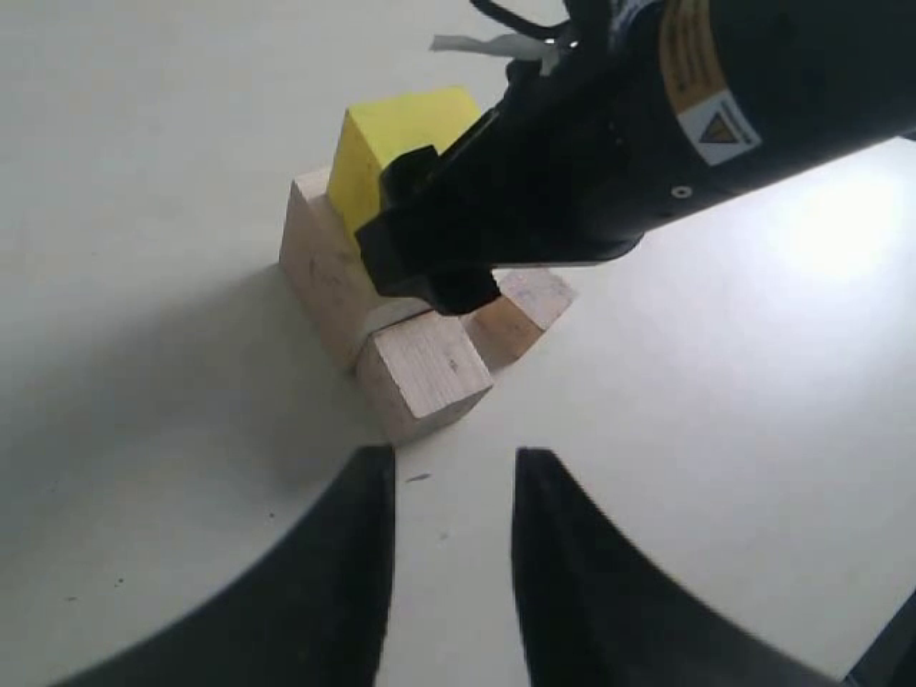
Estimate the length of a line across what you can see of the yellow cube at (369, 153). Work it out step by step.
True size ≈ 7.2 cm
Opposite edges: (328, 193), (437, 90)
Apparent size = √((437 - 328)² + (193 - 90)²) = 150 px
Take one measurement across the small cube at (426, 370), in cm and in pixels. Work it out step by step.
True size ≈ 6.4 cm
Opposite edges: (370, 401), (473, 345)
Apparent size = √((473 - 370)² + (401 - 345)²) = 117 px
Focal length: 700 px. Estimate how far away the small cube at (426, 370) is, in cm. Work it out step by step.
Distance from the camera = focal length × true size / apparent size = 700 × 6.4 / 117 = 38.3 cm
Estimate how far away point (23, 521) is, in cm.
31.7
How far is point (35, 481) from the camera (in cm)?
32.6
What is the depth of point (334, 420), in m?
0.38
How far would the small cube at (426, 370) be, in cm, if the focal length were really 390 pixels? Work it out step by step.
Distance from the camera = focal length × true size / apparent size = 390 × 6.4 / 117 = 21.3 cm
